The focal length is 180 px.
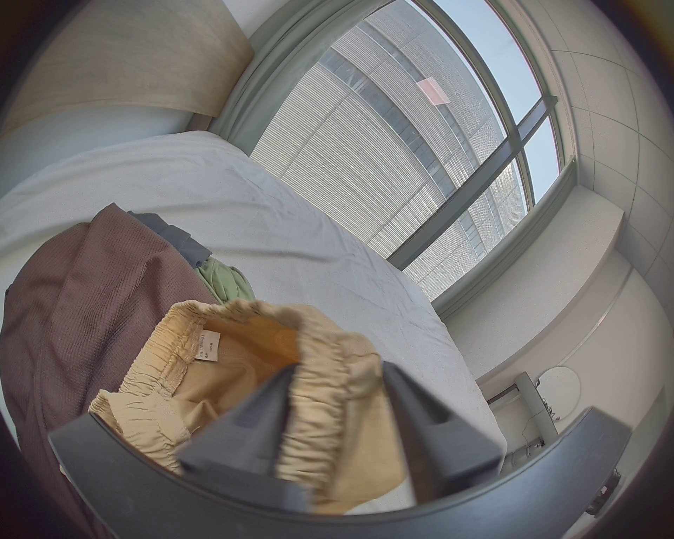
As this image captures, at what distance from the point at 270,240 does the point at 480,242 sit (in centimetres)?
193.6

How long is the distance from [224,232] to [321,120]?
97.0cm

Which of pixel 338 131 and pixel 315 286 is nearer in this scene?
pixel 315 286

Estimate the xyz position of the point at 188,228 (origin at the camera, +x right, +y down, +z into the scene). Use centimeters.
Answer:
(-26.4, -7.4, 26.6)

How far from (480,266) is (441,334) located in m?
1.07

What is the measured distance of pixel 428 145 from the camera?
3.407ft

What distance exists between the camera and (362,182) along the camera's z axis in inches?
44.96

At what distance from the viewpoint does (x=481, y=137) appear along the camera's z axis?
1.01m

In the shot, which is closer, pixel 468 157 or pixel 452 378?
pixel 452 378

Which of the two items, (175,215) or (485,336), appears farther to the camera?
(485,336)

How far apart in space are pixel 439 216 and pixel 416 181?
35.6 cm

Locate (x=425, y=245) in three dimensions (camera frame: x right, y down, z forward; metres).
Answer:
(0.719, -0.203, 1.378)

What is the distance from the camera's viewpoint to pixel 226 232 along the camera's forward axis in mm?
335

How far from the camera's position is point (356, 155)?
1.03 m

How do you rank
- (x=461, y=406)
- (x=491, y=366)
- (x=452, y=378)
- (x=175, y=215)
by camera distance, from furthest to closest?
(x=491, y=366) → (x=452, y=378) → (x=461, y=406) → (x=175, y=215)

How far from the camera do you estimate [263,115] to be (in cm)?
70.0

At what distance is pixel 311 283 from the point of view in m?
0.43

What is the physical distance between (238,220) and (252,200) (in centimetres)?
15.1

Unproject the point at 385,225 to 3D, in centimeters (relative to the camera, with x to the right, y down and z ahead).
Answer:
(38.0, -35.2, 137.1)

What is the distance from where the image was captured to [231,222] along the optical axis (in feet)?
1.21

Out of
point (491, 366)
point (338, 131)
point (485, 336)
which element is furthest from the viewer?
point (485, 336)

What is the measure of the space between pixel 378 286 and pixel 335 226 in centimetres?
43.0

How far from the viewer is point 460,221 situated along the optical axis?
1.34m
